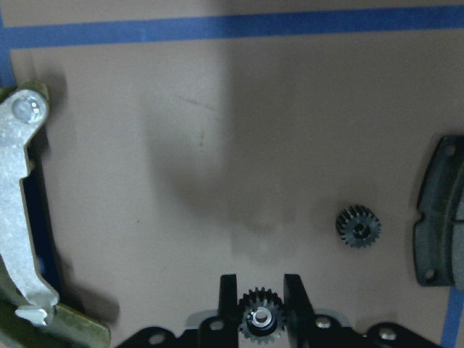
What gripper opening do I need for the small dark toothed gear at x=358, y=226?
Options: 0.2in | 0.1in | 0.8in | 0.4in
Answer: 0.8in
